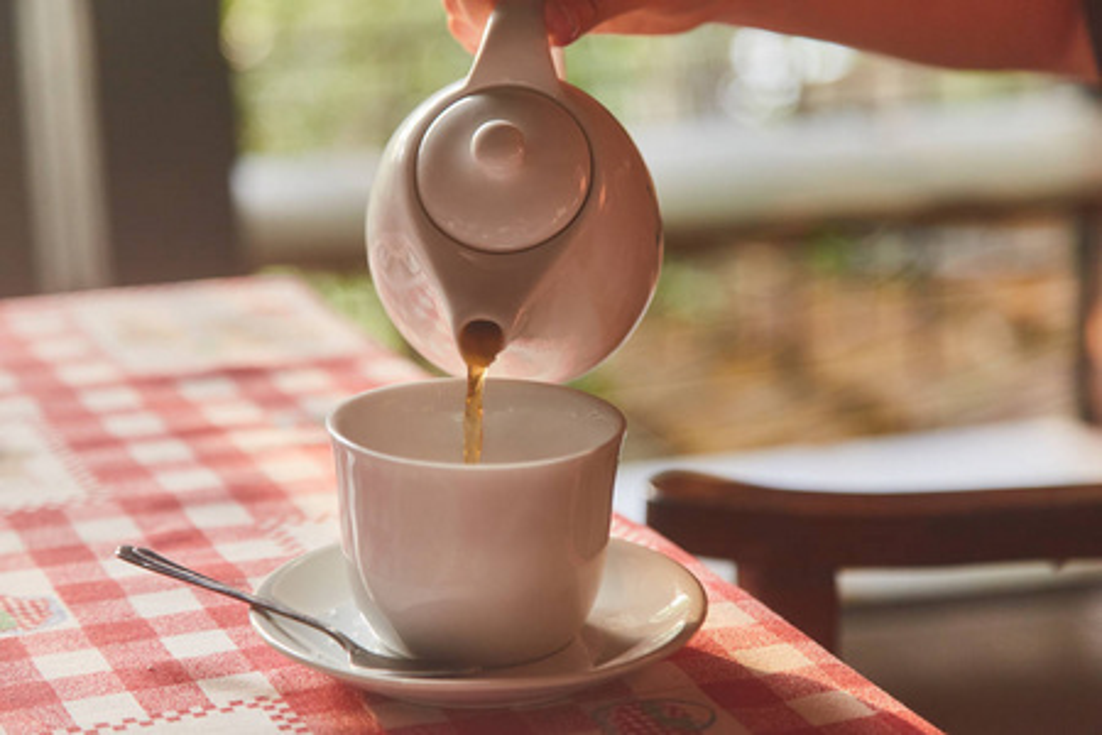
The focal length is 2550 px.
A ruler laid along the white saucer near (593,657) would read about 0.144 meters.
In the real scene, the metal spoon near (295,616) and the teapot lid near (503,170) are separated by 0.159 meters, point to point.
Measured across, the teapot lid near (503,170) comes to 0.058 meters.
